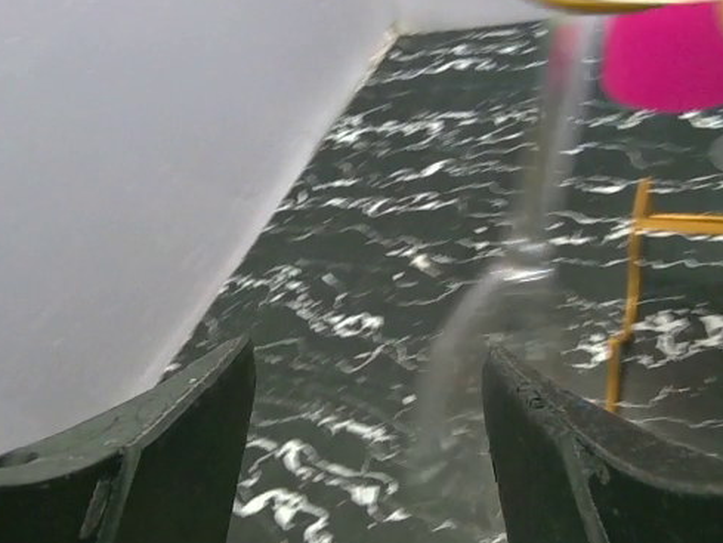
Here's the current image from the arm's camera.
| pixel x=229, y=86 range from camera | 648 millimetres |
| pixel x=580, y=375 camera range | 413 millimetres |
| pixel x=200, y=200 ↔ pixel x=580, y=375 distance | 415 millimetres |
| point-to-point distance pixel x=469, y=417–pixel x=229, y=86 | 447 millimetres |
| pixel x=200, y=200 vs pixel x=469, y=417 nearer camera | Pixel x=469, y=417 |
